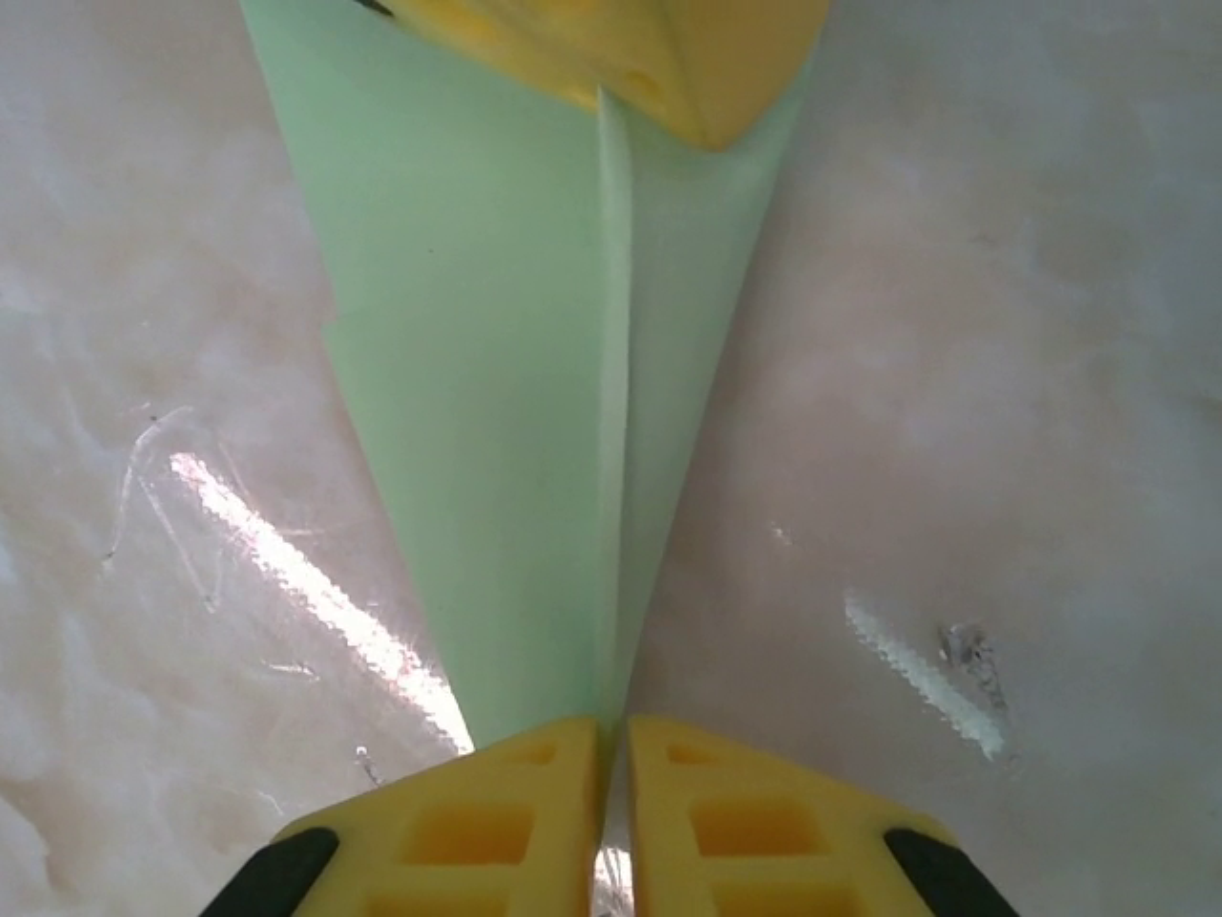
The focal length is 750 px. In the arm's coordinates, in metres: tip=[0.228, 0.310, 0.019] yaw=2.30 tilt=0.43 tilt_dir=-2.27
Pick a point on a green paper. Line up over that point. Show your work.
Green paper: at (537, 258)
Going straight down, the gripper lands at: (620, 721)
Offset right in the picture ≈ -0.010 m
Offset up in the picture ≈ 0.061 m
Picture right, in the arm's axes = (cos(yaw), sin(yaw)) = (cos(2.30), sin(2.30)) = (-0.666, 0.746)
Picture up, in the arm's axes = (-sin(yaw), cos(yaw)) = (-0.746, -0.666)
Move = offset right * picture right + offset up * picture up = -0.010 * (-0.666, 0.746) + 0.061 * (-0.746, -0.666) = (-0.039, -0.048) m
Target = tip + move = (0.228, 0.310) + (-0.039, -0.048) = (0.189, 0.262) m
Distance to move = sqrt((-0.039)^2 + (-0.048)^2) = 0.062 m
Lined up already (within 0.02 m)? 0.062 >= 0.02, so no
